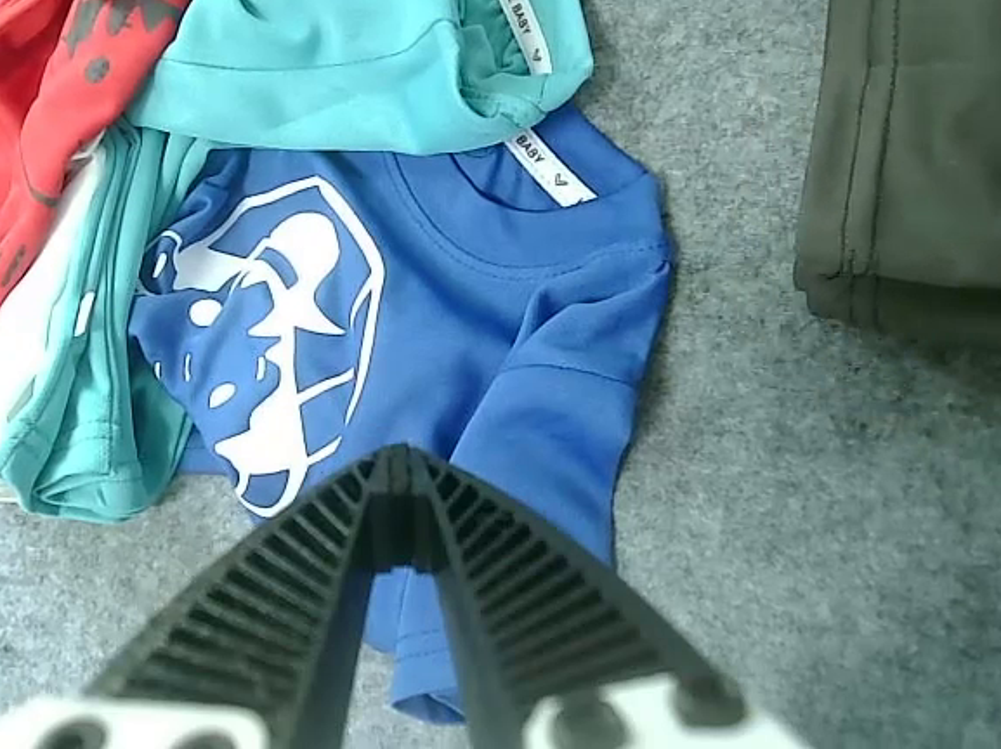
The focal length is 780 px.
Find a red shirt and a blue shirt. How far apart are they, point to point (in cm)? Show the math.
Red shirt: pixel (2, 160), depth ≈ 32.0 cm
Blue shirt: pixel (493, 307), depth ≈ 26.6 cm
Difference across the image ≈ 20.7 cm
Depth difference = 32.0 - 26.6 = 5.4 cm
Straight-line distance = √(difference across the image² + depth difference²) = √(20.7² + 5.4²) = 21.4 cm
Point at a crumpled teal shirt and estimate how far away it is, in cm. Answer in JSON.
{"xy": [337, 54], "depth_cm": 27.1}
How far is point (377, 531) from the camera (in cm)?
11.6
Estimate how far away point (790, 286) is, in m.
0.24
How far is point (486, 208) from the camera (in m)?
0.28
